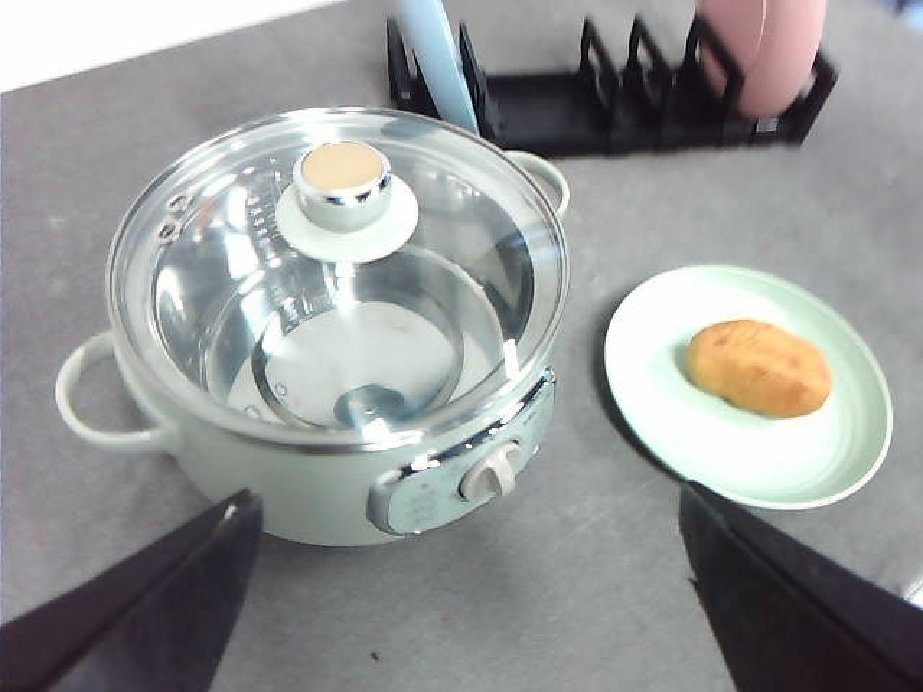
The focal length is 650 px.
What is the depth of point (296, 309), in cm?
44.7
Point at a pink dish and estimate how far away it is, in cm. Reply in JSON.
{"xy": [765, 49], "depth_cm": 56.3}
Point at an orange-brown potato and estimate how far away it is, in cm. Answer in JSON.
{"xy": [760, 368], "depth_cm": 43.9}
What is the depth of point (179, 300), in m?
0.361
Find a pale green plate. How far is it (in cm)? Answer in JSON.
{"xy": [656, 381], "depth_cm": 48.8}
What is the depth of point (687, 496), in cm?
12.4
